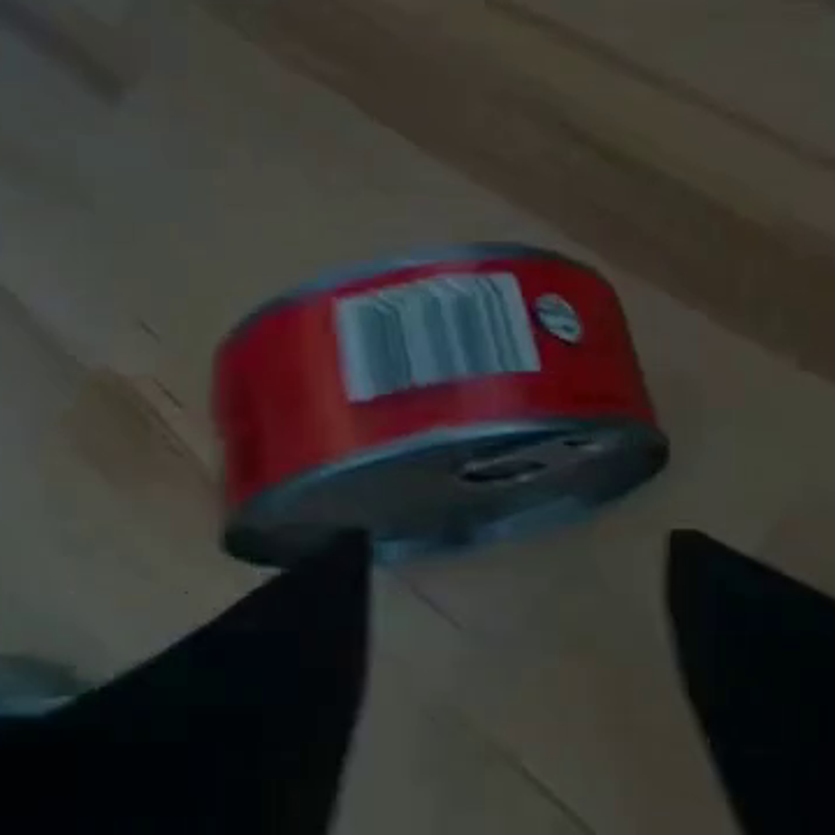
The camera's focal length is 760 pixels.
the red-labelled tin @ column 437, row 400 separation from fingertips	2.6 centimetres
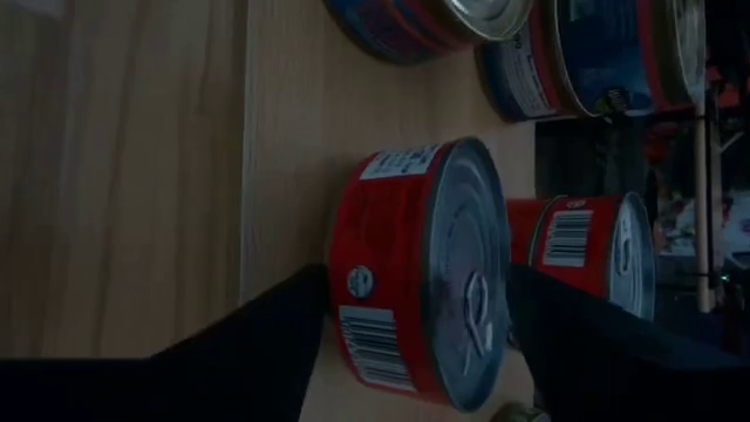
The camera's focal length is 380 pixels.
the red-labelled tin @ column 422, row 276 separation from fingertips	1.3 centimetres
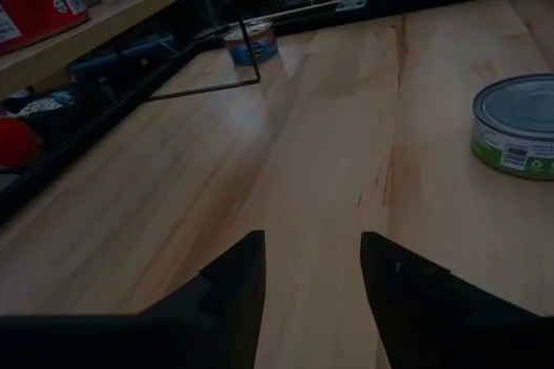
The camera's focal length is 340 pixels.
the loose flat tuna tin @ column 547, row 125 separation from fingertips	18.3 centimetres
